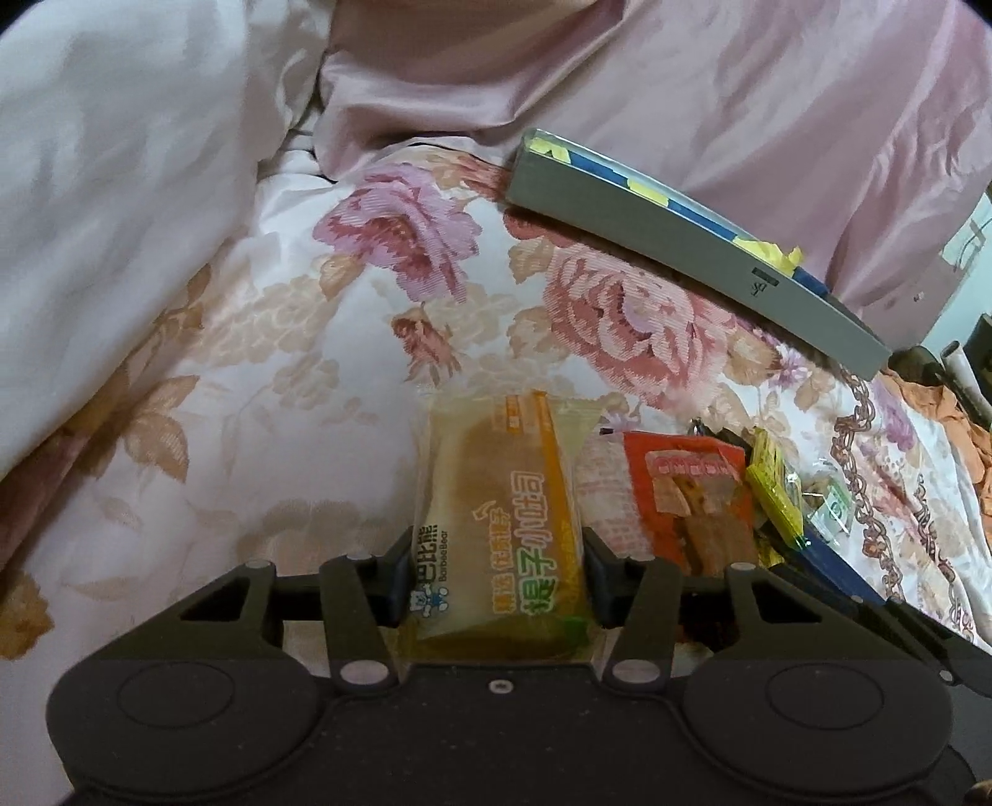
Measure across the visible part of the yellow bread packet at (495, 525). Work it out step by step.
Actual size ≈ 4.6 cm
Edges: (415, 522), (580, 530)
Size in the image = √((580 − 415)² + (530 − 522)²) = 165 px
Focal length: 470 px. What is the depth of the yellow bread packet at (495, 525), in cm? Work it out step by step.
Distance from the camera = focal length × actual size / size in the image = 470 × 4.6 / 165 = 13.1 cm
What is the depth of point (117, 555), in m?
0.11
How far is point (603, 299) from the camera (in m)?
0.29
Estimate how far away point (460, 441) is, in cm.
14.9
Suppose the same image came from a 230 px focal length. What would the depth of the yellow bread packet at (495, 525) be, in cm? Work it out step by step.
Distance from the camera = focal length × actual size / size in the image = 230 × 4.6 / 165 = 6.4 cm
